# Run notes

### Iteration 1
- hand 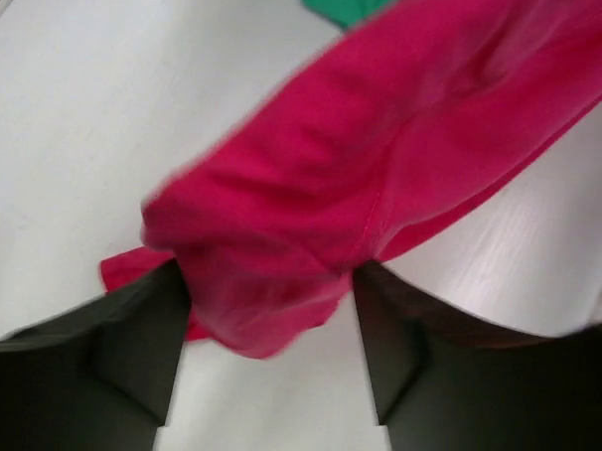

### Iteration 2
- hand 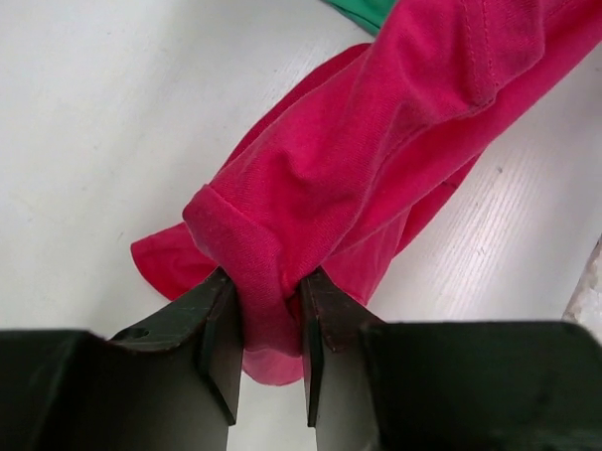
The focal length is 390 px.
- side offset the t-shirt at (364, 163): 3cm right
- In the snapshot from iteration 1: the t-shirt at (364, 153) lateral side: right
